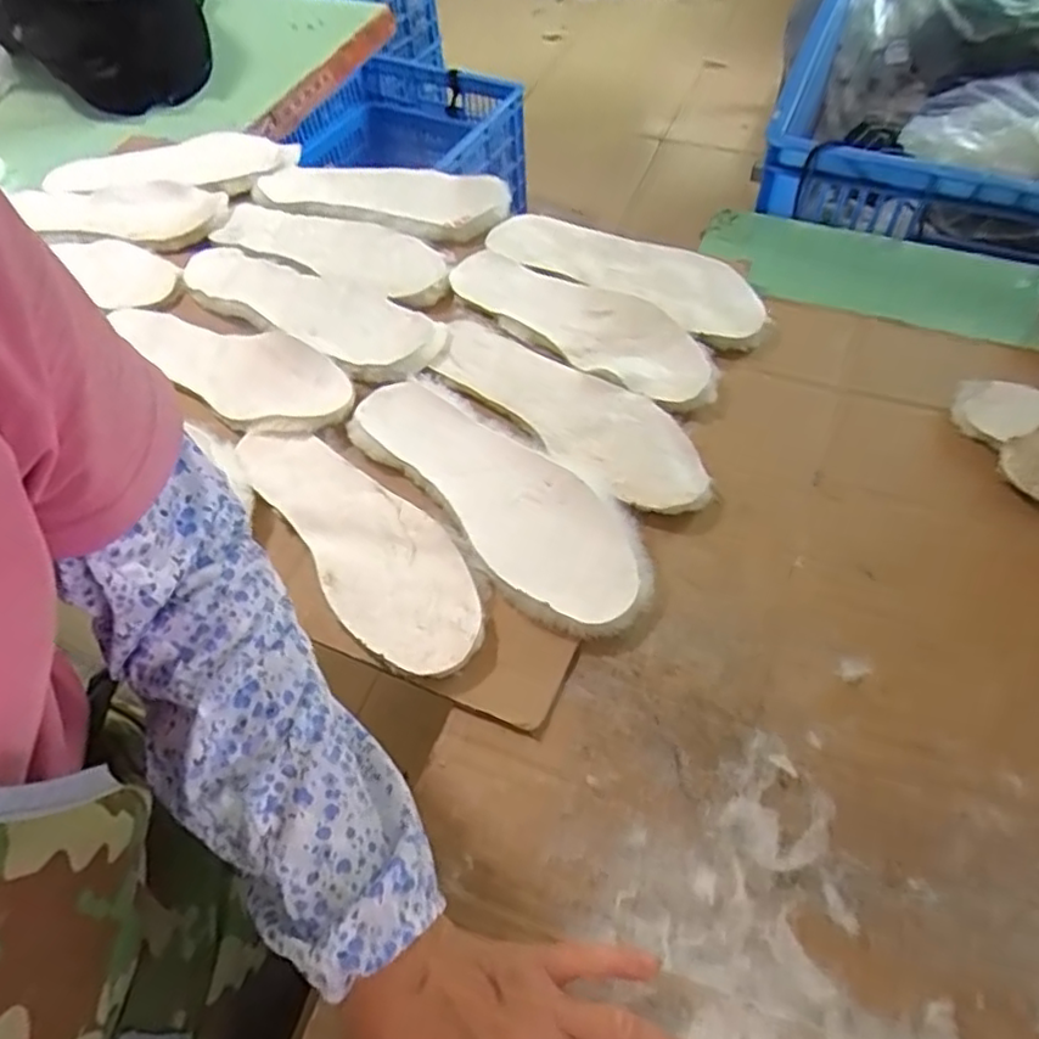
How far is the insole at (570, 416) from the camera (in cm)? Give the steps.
Endpoints: (446, 329), (711, 497)
Real size ≈ 25.9 cm
Size in the image = sqrt((711 - 446)^2 + (497 - 329)^2) = 314 px
Focal length ≈ 740 px
Depth = focal length * real size / size in the image = 740 * 25.9 / 314 = 61.0 cm
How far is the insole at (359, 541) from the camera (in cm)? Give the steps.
Endpoints: (299, 436), (454, 672)
Real size ≈ 21.1 cm
Size in the image = sqrt((454 - 299)^2 + (672 - 436)^2) = 282 px
Depth = focal length * real size / size in the image = 740 * 21.1 / 282 = 55.4 cm
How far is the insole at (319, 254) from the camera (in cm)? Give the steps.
Endpoints: (230, 213), (448, 282)
Real size ≈ 23.4 cm
Size in the image = sqrt((448 - 230)^2 + (282 - 213)^2) = 229 px
Depth = focal length * real size / size in the image = 740 * 23.4 / 229 = 75.6 cm
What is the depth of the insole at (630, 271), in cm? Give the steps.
Endpoints: (506, 219), (764, 329)
Real size ≈ 26.6 cm
Size in the image = sqrt((764 - 506)^2 + (329 - 219)^2) = 280 px
Depth = focal length * real size / size in the image = 740 * 26.6 / 280 = 70.3 cm
